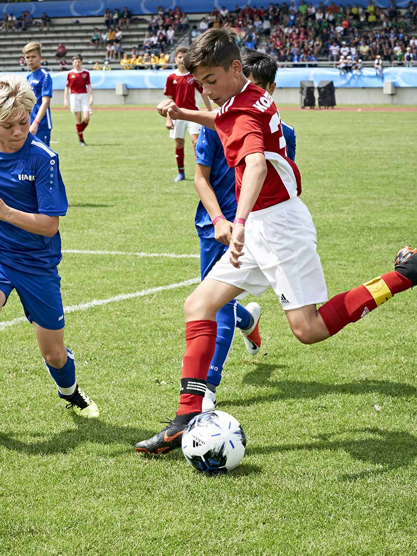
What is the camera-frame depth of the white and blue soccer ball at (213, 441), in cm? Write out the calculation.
Edge pixels: (181, 441), (246, 441)
Physical size parallel to the image plane ≈ 30.8 cm
Size in pixels = 246 - 181 = 65 px
Focal length ≈ 850 px
Distance = focal length * physical size / size in pixels = 850 * 30.8 / 65 = 402.8 cm
